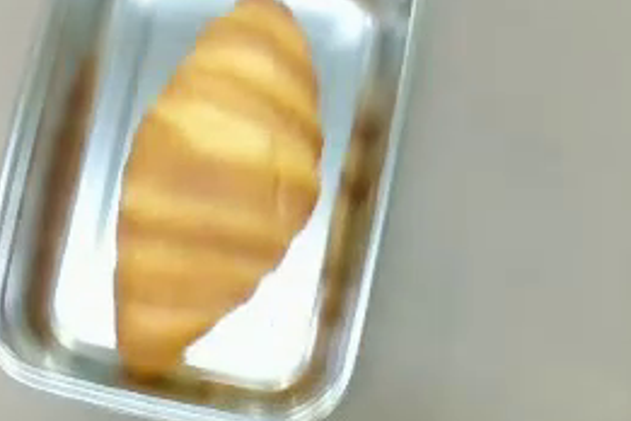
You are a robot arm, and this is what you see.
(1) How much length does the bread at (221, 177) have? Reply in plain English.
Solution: It's 12.6 cm long.
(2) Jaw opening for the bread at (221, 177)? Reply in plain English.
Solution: Roughly 6.5 cm.
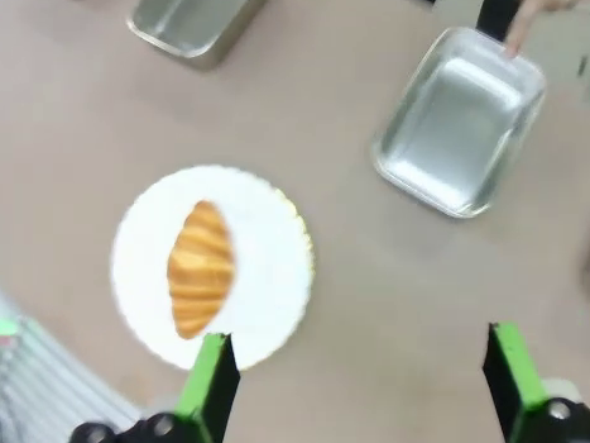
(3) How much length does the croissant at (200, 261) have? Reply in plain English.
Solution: It's 12.1 cm long.
